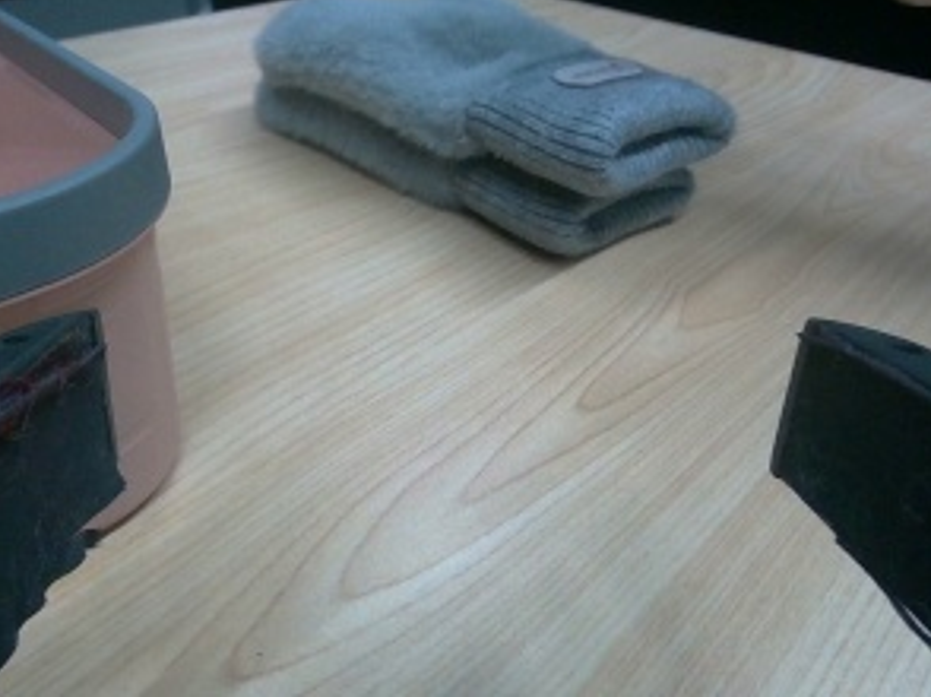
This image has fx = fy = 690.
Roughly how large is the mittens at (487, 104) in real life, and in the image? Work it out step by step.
True size: about 20.3 cm
Edges: (282, 7), (685, 198)
Apparent size = sqrt((685 - 282)^2 + (198 - 7)^2) = 446 px
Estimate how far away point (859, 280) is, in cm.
25.3
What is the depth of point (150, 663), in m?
0.139
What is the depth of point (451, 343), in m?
0.223
